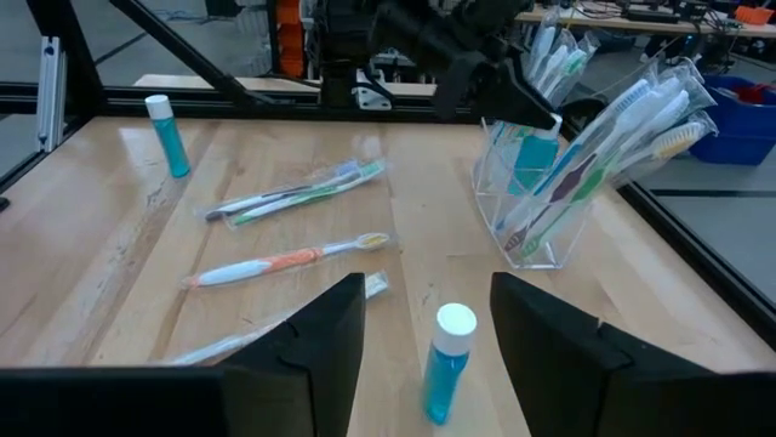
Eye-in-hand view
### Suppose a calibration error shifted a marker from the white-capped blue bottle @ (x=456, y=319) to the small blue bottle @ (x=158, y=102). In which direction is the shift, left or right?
left

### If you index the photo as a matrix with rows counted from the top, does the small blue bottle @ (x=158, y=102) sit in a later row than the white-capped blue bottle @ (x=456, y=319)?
no

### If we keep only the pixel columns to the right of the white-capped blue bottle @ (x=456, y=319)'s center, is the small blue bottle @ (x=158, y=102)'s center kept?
no

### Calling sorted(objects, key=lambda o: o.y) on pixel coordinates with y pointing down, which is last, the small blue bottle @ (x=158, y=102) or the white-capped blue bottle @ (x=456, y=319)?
the white-capped blue bottle

